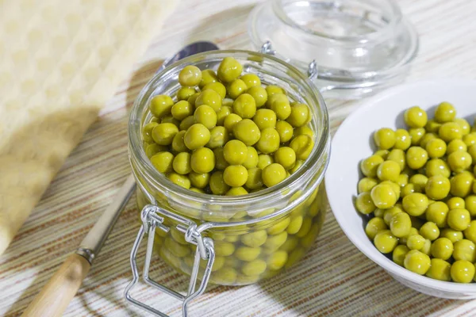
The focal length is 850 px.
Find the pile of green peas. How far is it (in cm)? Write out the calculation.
Pixel: (234, 163)
Opposite edges: (207, 70), (261, 277)
Size in pixels = sqrt((261 - 207)**2 + (277 - 70)**2) = 214 px
Physical size ~ 9.4 cm
Distance from the camera = focal length * physical size / size in pixels = 850 * 9.4 / 214 = 37.3 cm
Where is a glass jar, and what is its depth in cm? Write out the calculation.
Pixel: (249, 215)
Opposite edges: (230, 51), (239, 284)
Size in pixels = sqrt((239 - 230)**2 + (284 - 51)**2) = 233 px
Physical size ~ 10.2 cm
Distance from the camera = focal length * physical size / size in pixels = 850 * 10.2 / 233 = 37.2 cm
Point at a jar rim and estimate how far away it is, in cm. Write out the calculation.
Pixel: (218, 199)
Opposite edges: (128, 134), (329, 137)
Size in pixels = sqrt((329 - 128)**2 + (137 - 134)**2) = 201 px
Physical size ~ 8.6 cm
Distance from the camera = focal length * physical size / size in pixels = 850 * 8.6 / 201 = 36.4 cm
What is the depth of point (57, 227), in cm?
43.1
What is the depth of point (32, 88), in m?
0.452
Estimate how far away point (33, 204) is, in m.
0.435
